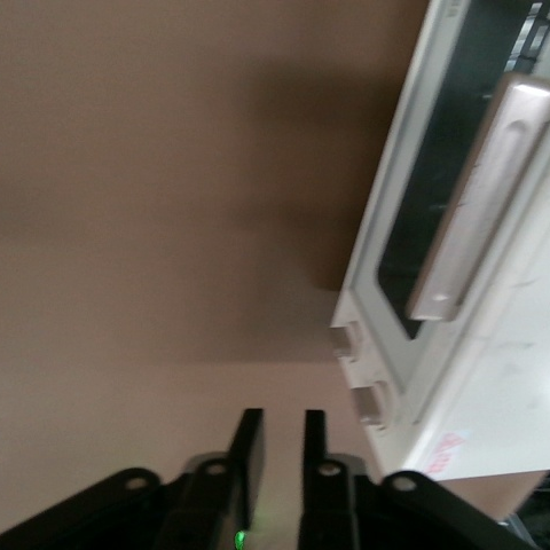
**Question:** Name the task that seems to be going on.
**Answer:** reaching toward an oven-like appliance

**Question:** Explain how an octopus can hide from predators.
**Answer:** An octopus can change its skin's colour and texture to blend in with its surroundings.

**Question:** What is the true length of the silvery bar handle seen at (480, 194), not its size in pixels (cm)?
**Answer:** 13.2 centimeters

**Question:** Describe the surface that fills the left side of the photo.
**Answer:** a plain brownish surface

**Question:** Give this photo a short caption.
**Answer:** Gripper near a white toy-like oven

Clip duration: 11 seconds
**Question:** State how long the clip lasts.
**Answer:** 11 seconds

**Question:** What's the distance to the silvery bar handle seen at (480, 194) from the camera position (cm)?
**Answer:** 21.4 centimeters

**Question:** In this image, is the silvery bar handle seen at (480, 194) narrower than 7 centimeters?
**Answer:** yes

